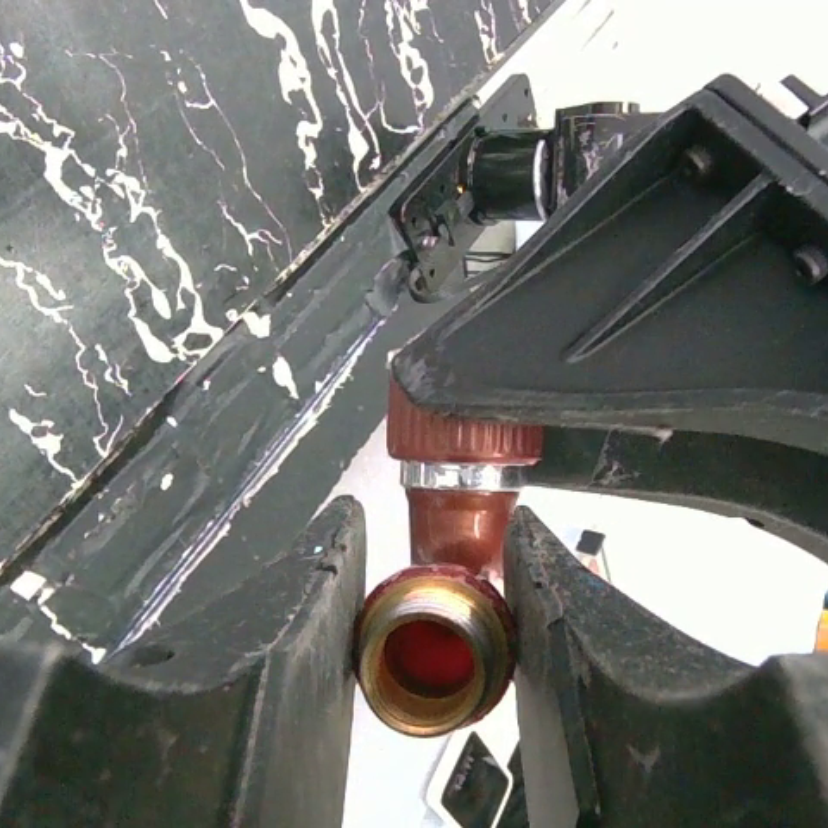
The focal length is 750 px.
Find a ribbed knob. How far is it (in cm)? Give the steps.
Pixel: (435, 439)
Endpoints: (389, 420), (542, 430)
Size in the image = √((542 − 389)² + (430 − 420)²) = 153 px
True size ≈ 3.4 cm
Depth = focal length × true size / size in the image = 750 × 3.4 / 153 = 16.7 cm
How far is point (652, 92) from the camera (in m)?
0.735
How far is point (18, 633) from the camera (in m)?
0.305
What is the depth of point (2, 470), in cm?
28.8
